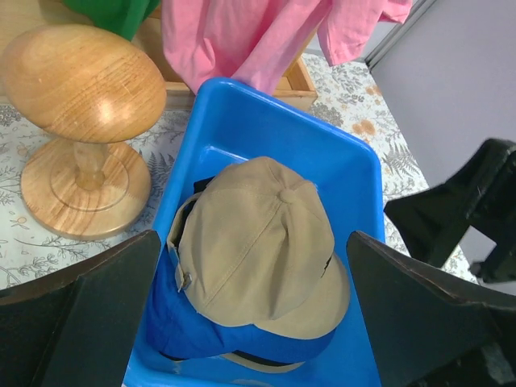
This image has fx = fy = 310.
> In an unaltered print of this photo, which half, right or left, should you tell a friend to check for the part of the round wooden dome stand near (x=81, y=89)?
left
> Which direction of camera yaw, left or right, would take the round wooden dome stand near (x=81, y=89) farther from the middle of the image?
right
